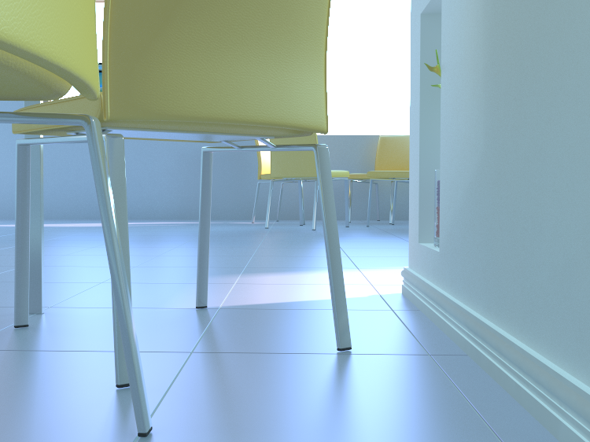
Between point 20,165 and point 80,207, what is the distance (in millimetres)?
4892

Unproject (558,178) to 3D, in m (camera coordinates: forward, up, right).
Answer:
(0.72, 0.04, 0.27)

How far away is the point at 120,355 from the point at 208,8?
466 mm

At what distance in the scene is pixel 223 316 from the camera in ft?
4.39

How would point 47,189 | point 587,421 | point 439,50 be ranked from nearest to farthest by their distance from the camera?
point 587,421 < point 439,50 < point 47,189

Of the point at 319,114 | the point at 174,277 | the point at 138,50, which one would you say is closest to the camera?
the point at 138,50

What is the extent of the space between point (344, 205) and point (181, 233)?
224 cm

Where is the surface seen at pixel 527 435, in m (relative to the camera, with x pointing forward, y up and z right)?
(0.70, -0.21, 0.23)

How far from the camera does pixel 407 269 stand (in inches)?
63.6

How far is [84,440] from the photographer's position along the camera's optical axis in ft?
2.19

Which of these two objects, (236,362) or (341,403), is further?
(236,362)

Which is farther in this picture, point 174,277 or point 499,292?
point 174,277

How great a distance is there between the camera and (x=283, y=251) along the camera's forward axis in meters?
2.81

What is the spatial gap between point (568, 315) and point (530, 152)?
20 centimetres

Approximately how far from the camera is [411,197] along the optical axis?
1.61 m

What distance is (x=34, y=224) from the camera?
1339 mm

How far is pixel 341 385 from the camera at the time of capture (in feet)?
2.85

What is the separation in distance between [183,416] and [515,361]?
38 centimetres

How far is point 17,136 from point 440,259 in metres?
5.31

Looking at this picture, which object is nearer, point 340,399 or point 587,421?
point 587,421

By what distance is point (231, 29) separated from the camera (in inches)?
37.4

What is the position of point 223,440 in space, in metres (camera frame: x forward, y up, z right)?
(0.68, -0.21, -0.07)

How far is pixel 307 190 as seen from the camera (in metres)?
5.87
